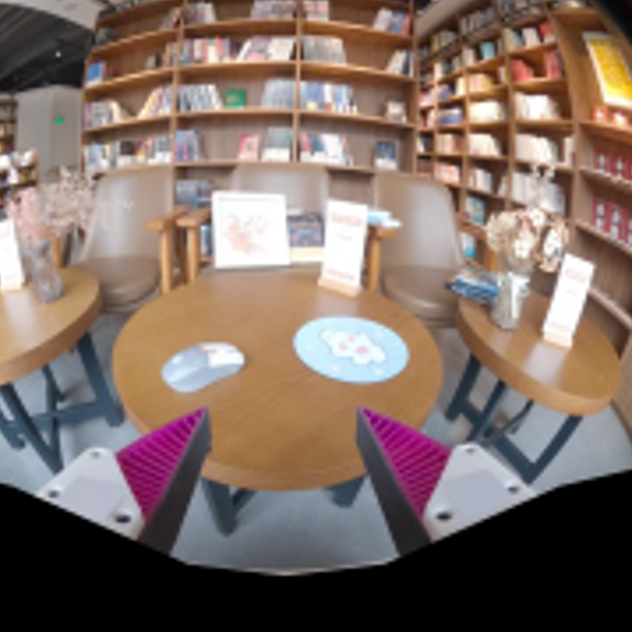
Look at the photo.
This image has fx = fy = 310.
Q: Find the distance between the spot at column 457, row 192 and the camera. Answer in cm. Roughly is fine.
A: 323 centimetres
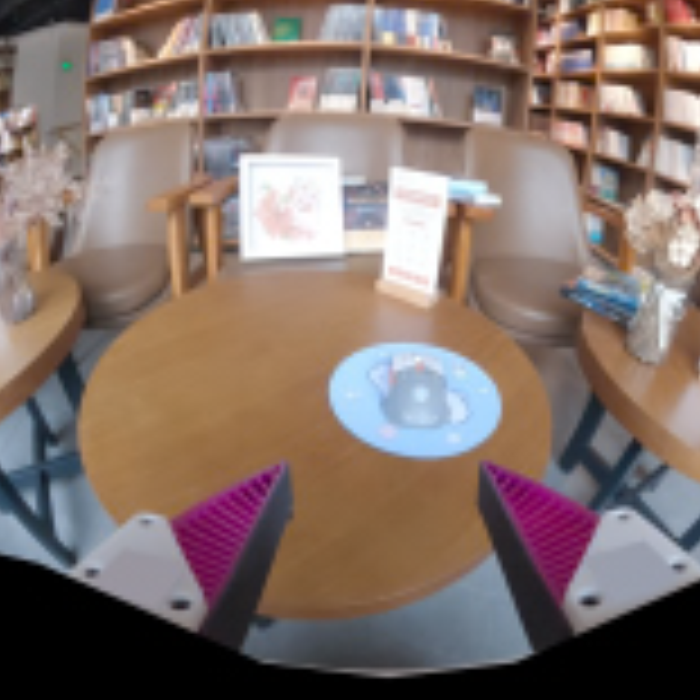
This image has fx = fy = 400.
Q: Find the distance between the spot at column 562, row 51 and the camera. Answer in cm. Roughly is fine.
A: 254 centimetres
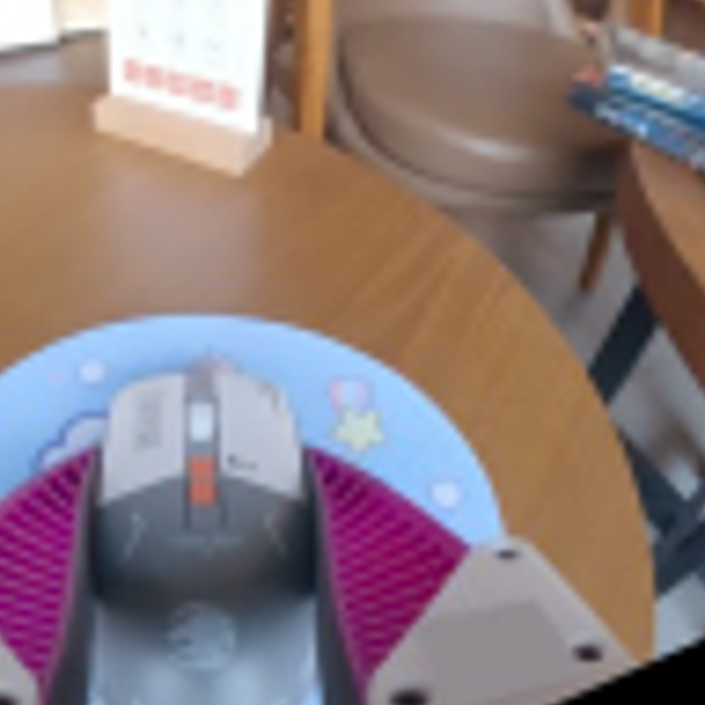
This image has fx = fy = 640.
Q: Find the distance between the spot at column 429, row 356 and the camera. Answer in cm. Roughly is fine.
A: 28 centimetres
